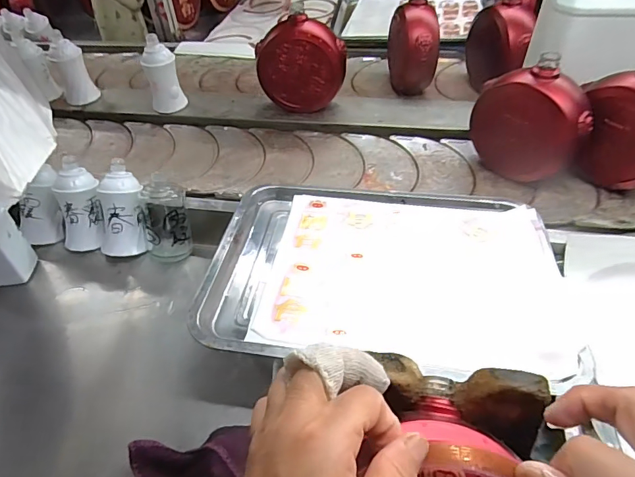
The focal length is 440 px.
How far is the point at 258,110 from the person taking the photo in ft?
2.463

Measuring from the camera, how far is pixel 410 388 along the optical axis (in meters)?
0.285

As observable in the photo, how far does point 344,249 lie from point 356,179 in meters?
0.169

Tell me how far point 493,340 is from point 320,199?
0.848 feet

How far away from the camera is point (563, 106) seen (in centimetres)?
52.4

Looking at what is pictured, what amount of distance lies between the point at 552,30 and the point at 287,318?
0.495 metres

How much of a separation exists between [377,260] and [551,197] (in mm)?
271

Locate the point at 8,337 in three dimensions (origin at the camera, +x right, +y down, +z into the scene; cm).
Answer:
(-41.5, 13.3, 57.0)

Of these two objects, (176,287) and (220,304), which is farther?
(176,287)

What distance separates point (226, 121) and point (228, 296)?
40.5cm

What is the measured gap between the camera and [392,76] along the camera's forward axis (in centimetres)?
80.0

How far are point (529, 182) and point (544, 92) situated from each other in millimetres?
116

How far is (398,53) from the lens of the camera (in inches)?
30.16

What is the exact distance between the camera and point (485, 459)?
0.227 metres

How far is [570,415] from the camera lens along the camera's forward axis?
239 mm

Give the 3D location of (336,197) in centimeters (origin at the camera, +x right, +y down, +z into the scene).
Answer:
(2.4, -5.1, 55.5)

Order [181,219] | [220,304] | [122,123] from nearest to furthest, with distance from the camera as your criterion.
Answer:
[220,304] → [181,219] → [122,123]

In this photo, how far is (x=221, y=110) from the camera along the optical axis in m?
0.758

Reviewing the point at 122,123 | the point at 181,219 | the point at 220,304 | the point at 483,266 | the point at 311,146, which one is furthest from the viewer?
the point at 122,123

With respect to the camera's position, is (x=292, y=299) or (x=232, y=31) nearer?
(x=292, y=299)

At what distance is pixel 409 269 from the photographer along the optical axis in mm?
474

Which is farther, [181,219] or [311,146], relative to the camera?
[311,146]

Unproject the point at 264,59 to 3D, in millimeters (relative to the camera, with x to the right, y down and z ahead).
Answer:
(-83, -278, 682)
